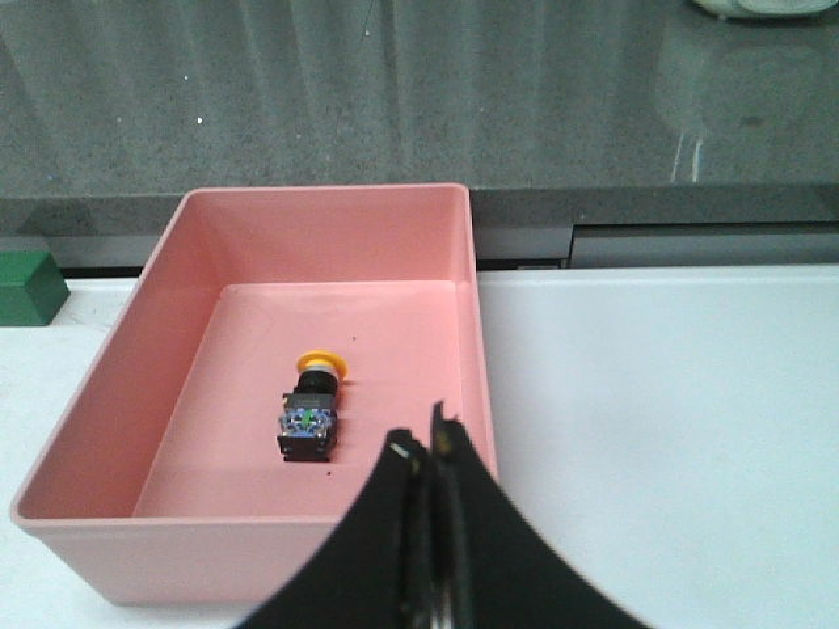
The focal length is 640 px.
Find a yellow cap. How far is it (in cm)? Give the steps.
Pixel: (319, 357)
Edges: (299, 358), (346, 367)
Apparent size = sqrt((346 - 299)**2 + (367 - 358)**2) = 48 px
Actual size ~ 3.7 cm
Depth = focal length * actual size / apparent size = 640 * 3.7 / 48 = 49.3 cm
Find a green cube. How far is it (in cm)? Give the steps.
Pixel: (33, 288)
Edges: (34, 252), (34, 325)
Apparent size = 325 - 252 = 73 px
Actual size ~ 6.4 cm
Depth = focal length * actual size / apparent size = 640 * 6.4 / 73 = 56.1 cm
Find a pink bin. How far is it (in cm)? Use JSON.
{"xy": [161, 488], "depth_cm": 43.9}
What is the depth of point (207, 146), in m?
0.631
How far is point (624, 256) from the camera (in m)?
0.615
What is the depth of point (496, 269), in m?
0.632
